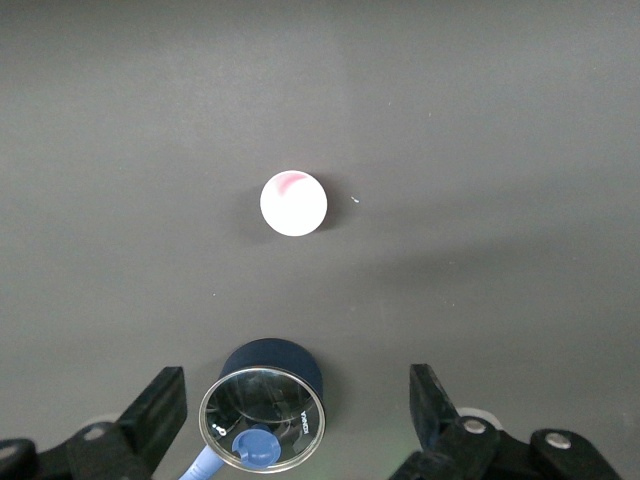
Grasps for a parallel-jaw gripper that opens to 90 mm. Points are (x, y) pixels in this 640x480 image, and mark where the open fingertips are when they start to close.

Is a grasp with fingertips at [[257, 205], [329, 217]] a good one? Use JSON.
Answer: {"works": true}

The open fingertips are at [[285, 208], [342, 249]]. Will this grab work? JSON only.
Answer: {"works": false, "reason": "finger_hits_object"}

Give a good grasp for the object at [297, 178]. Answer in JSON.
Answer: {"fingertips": [[262, 182], [329, 215]]}

